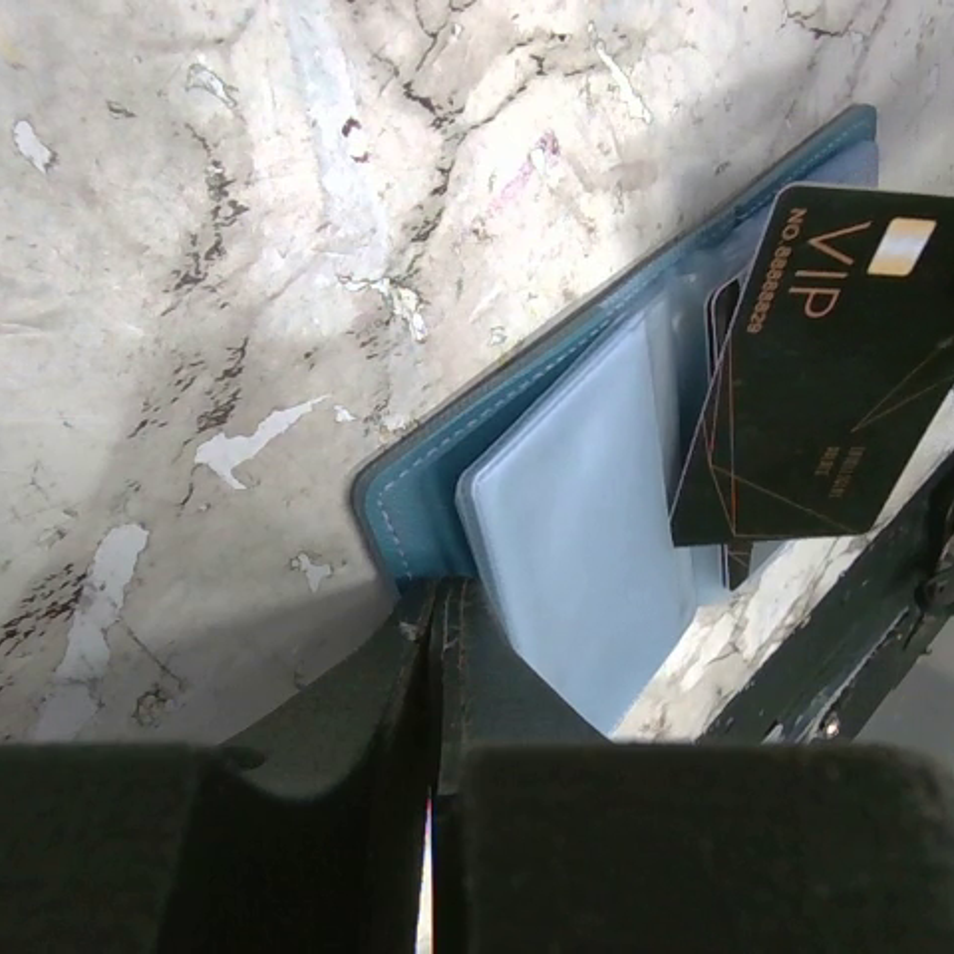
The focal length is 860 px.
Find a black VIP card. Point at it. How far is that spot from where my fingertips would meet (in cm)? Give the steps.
Where the fingertips would meet: at (439, 595), depth ≈ 14.9 cm
Black VIP card: at (855, 328), depth ≈ 16.5 cm
Forward = object depth - fingertip depth = 16.5 - 14.9 = 1.6 cm
Right of the fingertips ≈ 7.9 cm
Down from the fingertips ≈ -4.9 cm
Distance = √(forward² + right² + down²) = √(1.6² + 7.9² + (-4.9)²) = 9.4 cm
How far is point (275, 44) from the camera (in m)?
0.101
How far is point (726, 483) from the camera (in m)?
0.188
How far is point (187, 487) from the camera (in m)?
0.114
